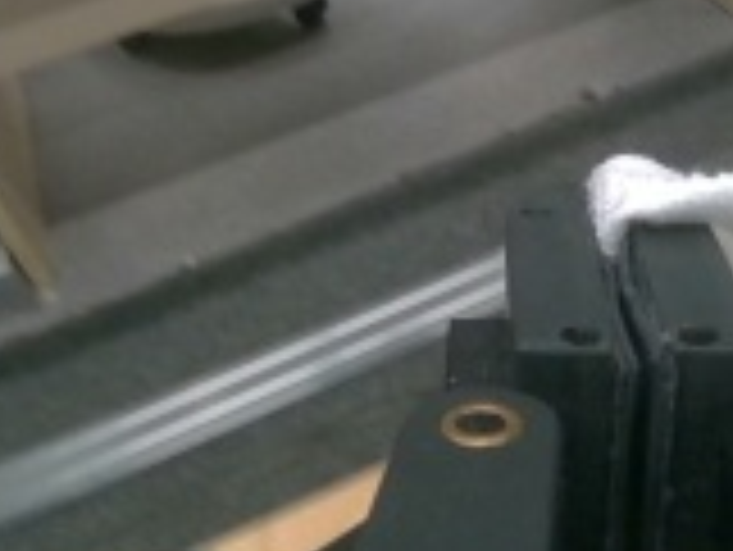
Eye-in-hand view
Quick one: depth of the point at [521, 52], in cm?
156.6 cm.
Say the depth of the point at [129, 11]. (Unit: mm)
1237 mm.
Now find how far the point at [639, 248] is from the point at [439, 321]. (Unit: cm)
114.4 cm.
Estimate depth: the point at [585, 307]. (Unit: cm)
8.6 cm.
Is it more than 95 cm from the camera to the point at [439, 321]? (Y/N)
Y.
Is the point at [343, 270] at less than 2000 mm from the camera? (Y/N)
Y.
